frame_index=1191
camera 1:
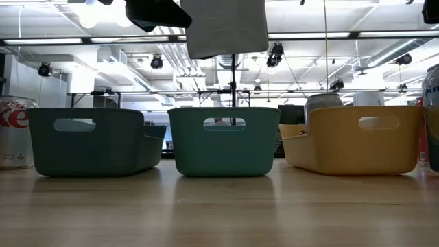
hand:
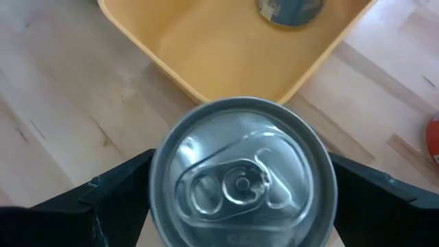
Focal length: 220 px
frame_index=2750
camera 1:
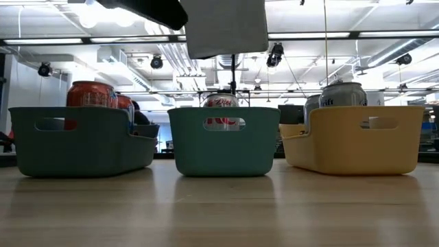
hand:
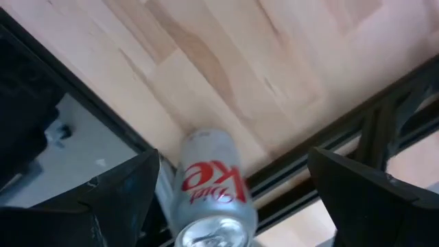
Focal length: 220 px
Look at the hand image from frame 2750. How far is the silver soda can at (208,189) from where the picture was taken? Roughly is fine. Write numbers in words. Sixteen centimetres.
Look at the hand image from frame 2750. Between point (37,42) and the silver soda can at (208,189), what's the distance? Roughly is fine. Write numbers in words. Twenty centimetres.
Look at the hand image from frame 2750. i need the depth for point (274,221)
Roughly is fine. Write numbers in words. Thirty centimetres.
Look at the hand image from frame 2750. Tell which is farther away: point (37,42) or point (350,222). Point (37,42).
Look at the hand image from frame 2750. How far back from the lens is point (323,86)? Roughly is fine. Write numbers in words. Twenty-four centimetres.
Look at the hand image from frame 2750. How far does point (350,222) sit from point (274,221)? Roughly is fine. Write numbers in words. Twenty-four centimetres.
